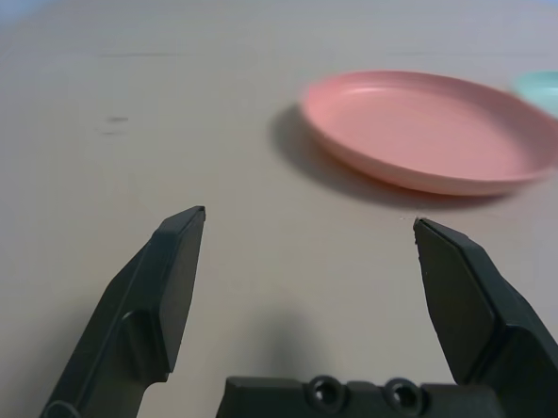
From the camera's viewpoint, the closer of the spot at x=367, y=247 and the spot at x=327, y=329 is the spot at x=327, y=329.
The picture puts the spot at x=264, y=276 at a depth of 0.174 m.
From where the picture was taken, the spot at x=82, y=275 is about 0.169 m away.
The spot at x=264, y=276 lies at a distance from the spot at x=229, y=210 of about 0.050 m.
The picture puts the spot at x=320, y=246 at a depth of 0.188 m.
The estimated depth of the spot at x=303, y=221 from the camera is 0.203 m.
The range from the camera to the spot at x=229, y=210 is 0.208 m.
